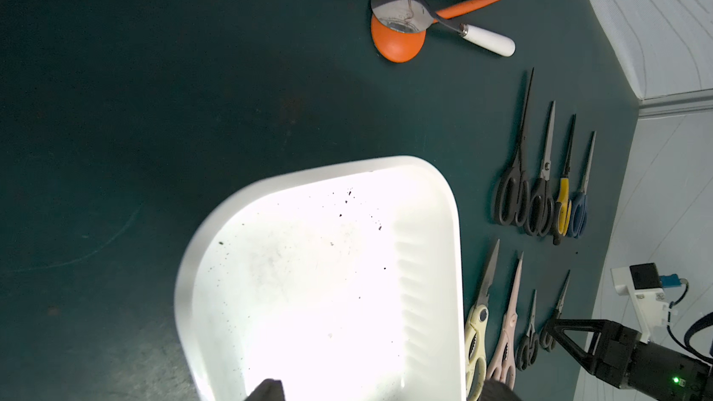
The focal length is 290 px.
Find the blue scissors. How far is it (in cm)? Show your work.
Pixel: (579, 204)
Opposite edges: (574, 237), (594, 132)
Apparent size = sqrt((594 - 574)^2 + (237 - 132)^2) = 107 px
Real size: about 16.1 cm
Distance from the camera = focal length * real size / apparent size = 290 * 16.1 / 107 = 43.6 cm
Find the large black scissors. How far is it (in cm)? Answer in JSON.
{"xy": [513, 184], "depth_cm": 32.2}
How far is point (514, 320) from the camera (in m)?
0.382
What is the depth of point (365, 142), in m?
0.211
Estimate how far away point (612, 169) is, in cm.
53.5
